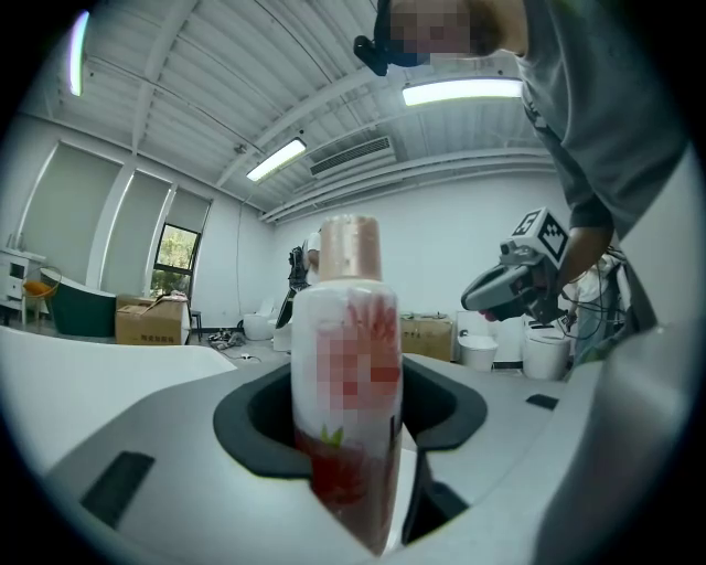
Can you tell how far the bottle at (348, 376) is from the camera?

approximately 8.6 centimeters

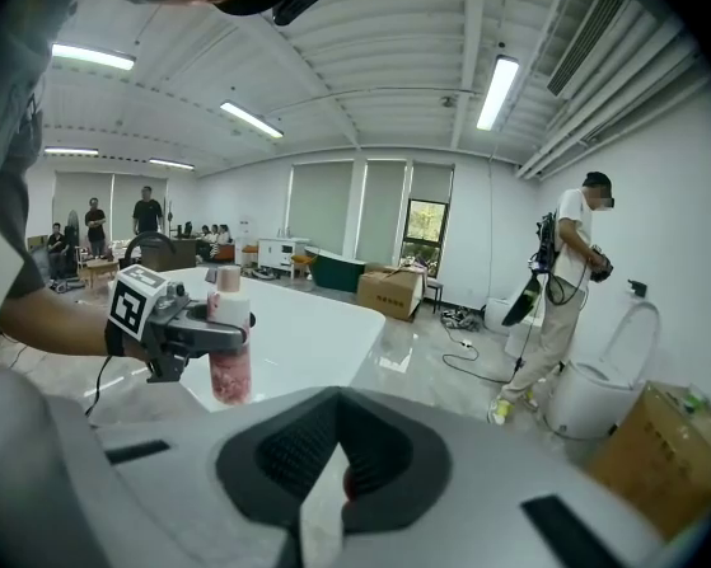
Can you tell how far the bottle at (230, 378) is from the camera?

approximately 23.7 centimeters

